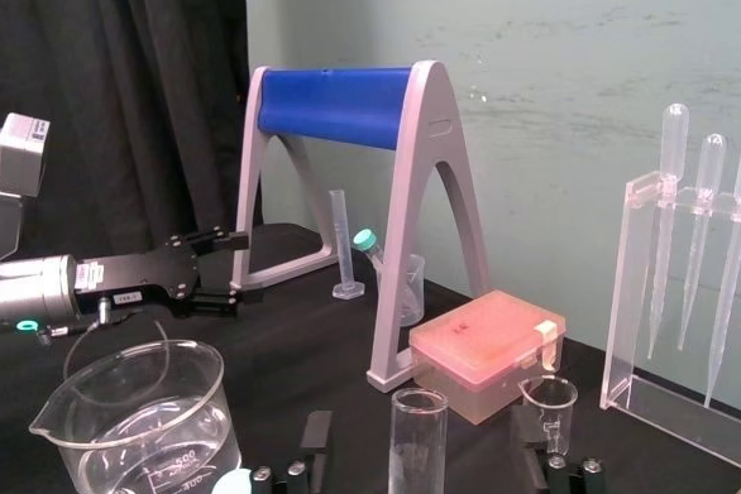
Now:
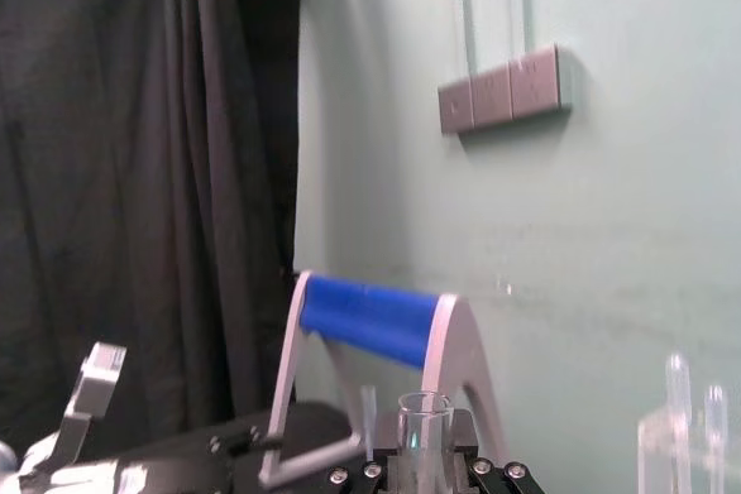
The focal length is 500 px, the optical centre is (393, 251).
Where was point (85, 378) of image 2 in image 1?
[1, 147]
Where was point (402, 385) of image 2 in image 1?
[372, 212]
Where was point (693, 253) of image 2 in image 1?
[688, 35]
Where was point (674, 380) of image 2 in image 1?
[671, 130]
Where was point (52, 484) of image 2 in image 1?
[0, 276]
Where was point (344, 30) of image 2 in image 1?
out of view
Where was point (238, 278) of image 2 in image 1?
[188, 96]
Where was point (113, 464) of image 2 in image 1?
[63, 258]
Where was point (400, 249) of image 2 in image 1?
[365, 64]
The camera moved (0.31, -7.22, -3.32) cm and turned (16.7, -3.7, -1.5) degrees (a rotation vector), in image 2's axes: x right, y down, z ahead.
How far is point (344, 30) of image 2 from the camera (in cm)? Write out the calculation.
In image 1: out of view, so can't triangulate
Depth by eye: about 124.0 cm
